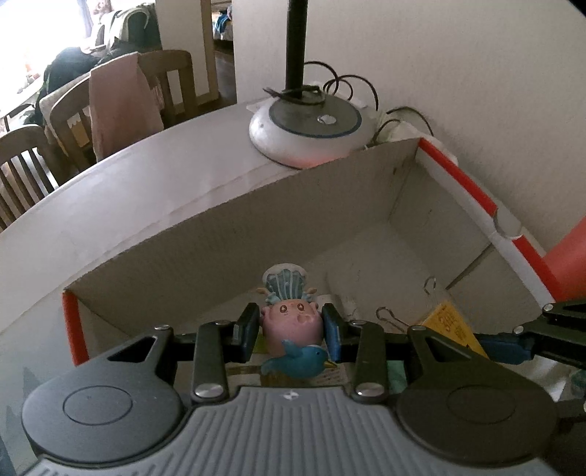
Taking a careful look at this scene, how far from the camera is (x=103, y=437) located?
0.04 m

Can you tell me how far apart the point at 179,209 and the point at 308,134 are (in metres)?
0.17

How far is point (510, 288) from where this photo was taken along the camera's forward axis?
159 millimetres

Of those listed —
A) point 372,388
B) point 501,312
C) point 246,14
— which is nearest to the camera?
point 372,388

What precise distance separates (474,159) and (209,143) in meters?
0.42

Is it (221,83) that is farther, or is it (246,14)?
(221,83)

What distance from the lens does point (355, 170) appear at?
18.3 centimetres

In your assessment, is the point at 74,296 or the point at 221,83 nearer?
the point at 74,296

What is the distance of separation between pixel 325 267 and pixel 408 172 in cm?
11.2

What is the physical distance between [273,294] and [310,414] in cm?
10.4

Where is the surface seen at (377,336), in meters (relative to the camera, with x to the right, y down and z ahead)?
(0.031, 0.033, 0.092)

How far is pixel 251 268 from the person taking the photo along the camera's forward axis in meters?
0.20

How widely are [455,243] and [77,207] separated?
1.382 ft

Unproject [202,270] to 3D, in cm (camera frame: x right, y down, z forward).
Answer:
(-5.6, 1.7, 17.0)

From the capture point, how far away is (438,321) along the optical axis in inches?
5.31

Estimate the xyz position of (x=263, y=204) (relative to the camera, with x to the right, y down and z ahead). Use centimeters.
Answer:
(-1.5, -2.4, 15.9)

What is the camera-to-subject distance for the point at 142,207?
10.93 inches

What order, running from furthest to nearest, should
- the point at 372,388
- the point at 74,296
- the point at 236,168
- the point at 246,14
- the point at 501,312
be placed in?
the point at 246,14
the point at 236,168
the point at 501,312
the point at 74,296
the point at 372,388

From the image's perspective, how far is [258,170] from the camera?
0.32 m

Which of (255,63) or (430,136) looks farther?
(255,63)

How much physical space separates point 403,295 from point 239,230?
0.16m

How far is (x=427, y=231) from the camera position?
0.739ft

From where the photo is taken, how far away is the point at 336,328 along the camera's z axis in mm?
110
